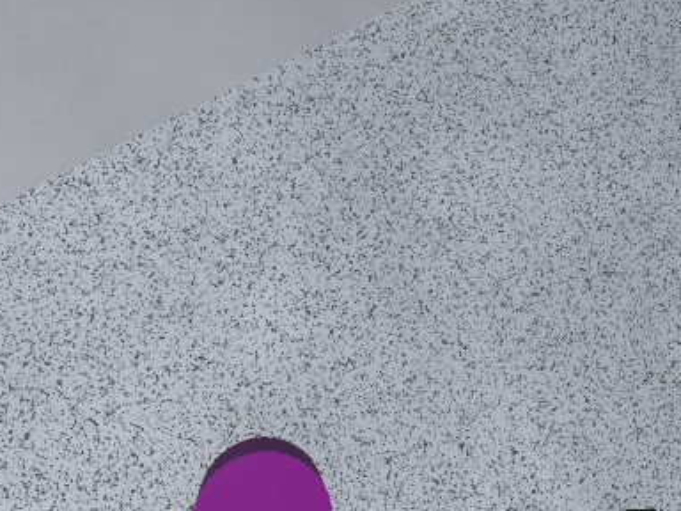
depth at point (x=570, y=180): 32.2 cm
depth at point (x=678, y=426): 31.9 cm
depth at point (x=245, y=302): 30.5 cm
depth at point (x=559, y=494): 31.2 cm
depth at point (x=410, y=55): 31.9 cm
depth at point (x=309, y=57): 31.5 cm
